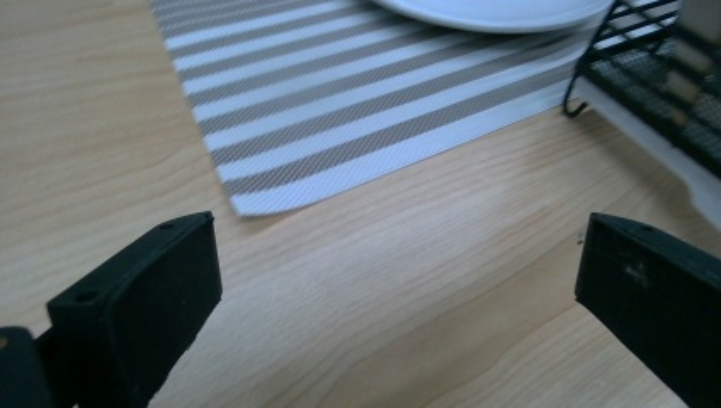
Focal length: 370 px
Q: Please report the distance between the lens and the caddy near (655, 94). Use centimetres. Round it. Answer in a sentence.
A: From the lens, the caddy near (655, 94) is about 16 centimetres away.
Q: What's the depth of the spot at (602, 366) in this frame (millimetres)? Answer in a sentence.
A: Seen from the camera, the spot at (602, 366) lies at a depth of 126 millimetres.
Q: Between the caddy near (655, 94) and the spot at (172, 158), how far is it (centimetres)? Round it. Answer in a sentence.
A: The estimated distance from the caddy near (655, 94) to the spot at (172, 158) is 22 centimetres.
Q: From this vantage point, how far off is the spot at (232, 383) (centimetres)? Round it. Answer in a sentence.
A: The distance from the camera to the spot at (232, 383) is 12 centimetres.
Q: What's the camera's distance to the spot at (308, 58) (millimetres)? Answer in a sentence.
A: The spot at (308, 58) is at a depth of 216 millimetres.
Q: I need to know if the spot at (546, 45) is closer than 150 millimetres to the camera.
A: No
